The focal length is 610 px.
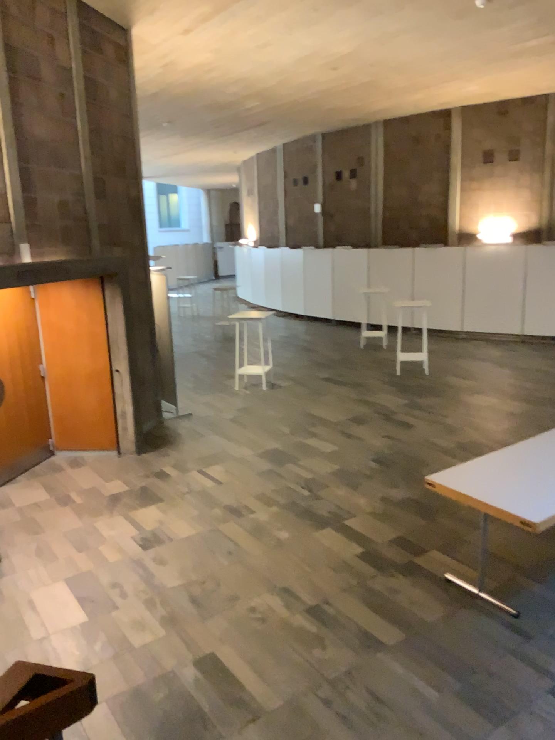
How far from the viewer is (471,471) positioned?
4320 mm

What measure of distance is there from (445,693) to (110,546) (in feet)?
9.06

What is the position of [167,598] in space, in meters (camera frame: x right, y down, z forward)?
(-0.74, 1.62, 4.18)

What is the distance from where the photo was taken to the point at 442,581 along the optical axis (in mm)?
4246

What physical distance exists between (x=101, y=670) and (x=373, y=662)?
1.56 m

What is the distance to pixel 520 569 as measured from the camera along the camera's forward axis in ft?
14.3

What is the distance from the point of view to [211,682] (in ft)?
11.1

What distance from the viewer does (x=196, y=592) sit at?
424 cm

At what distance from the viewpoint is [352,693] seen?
3273 millimetres

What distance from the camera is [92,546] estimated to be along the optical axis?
4.88 metres

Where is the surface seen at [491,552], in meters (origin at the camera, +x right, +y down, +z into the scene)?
(1.61, 1.43, 4.58)

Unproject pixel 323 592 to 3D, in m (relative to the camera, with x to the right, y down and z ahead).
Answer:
(0.32, 1.58, 4.18)

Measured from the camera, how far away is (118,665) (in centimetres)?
356

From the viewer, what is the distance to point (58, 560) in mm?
4695
